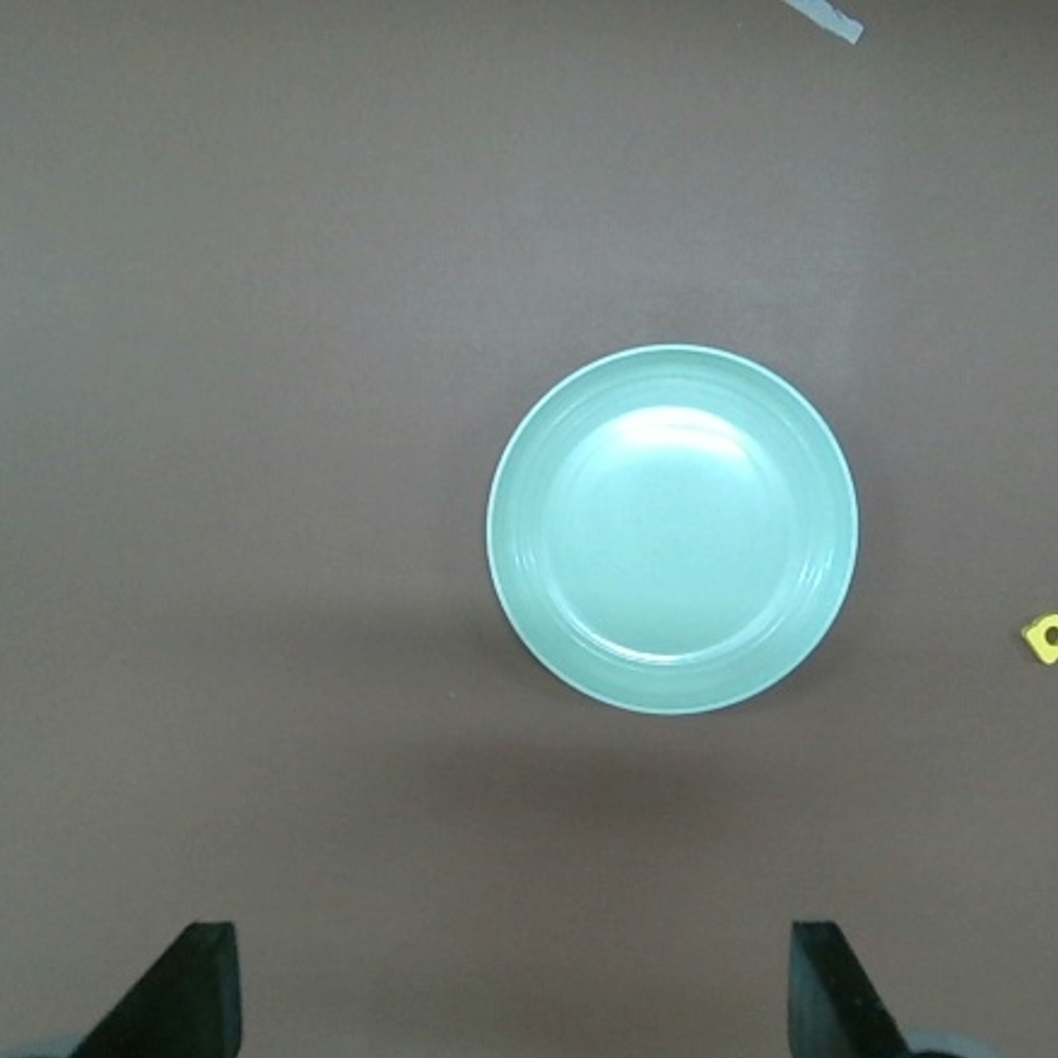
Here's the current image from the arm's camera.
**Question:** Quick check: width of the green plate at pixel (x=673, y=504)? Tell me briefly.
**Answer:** I'd estimate 19.6 centimeters.

